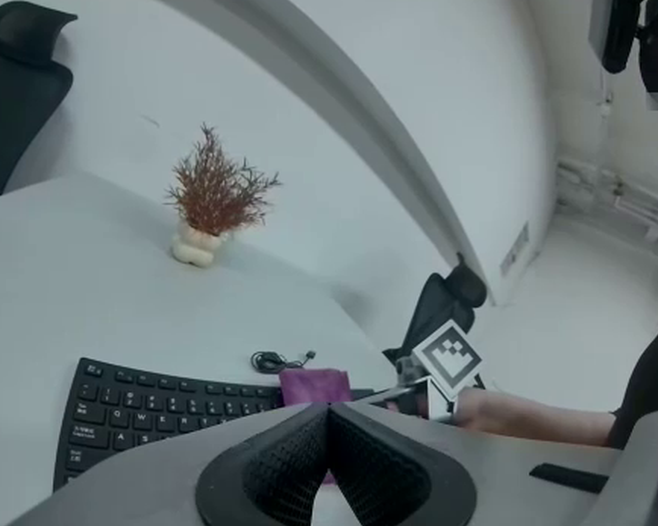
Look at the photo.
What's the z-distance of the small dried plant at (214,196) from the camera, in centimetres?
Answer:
41.6 centimetres
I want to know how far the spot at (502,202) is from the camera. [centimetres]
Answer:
144.3 centimetres
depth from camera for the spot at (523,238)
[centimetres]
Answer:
196.8 centimetres
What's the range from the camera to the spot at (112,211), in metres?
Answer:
0.424 metres
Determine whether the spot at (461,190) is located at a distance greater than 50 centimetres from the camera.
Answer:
yes
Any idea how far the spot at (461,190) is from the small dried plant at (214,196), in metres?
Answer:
1.214 metres
